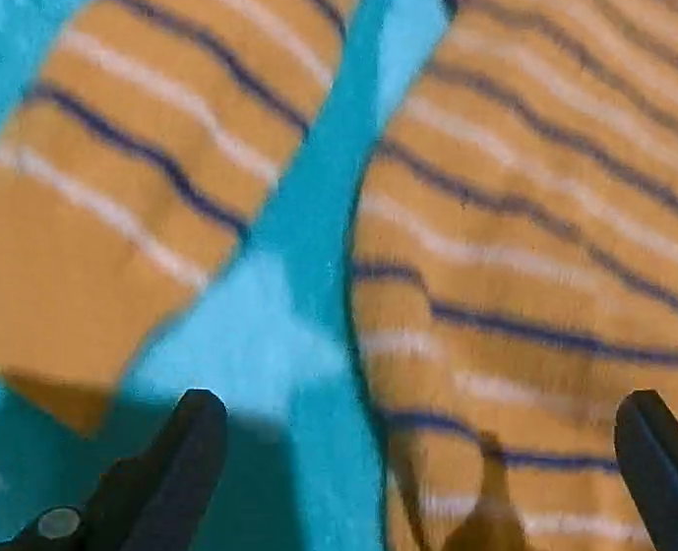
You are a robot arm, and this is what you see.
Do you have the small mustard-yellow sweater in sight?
yes
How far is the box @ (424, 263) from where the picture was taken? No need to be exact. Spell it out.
not in frame
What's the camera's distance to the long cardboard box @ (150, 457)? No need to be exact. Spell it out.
not in view
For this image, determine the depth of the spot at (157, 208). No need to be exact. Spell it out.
one hundred seventy millimetres
